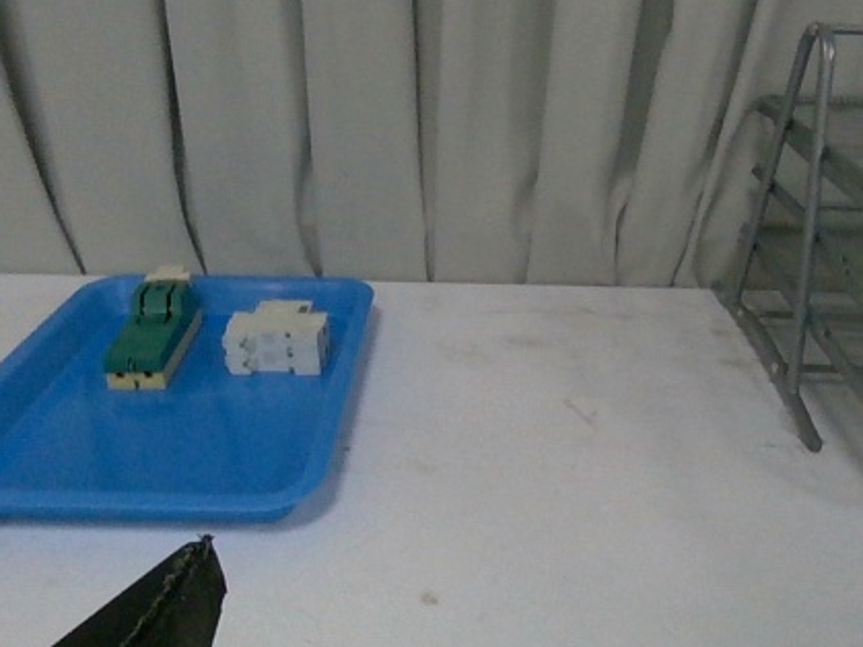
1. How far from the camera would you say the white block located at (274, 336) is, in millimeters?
620 mm
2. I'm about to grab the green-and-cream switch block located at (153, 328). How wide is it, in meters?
0.052 m
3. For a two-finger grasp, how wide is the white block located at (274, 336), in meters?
0.079 m
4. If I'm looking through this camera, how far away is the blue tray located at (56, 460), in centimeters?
54.6 cm
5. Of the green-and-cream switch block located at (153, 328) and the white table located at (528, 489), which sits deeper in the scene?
The green-and-cream switch block
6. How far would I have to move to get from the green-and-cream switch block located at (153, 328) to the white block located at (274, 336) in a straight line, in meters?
0.106 m
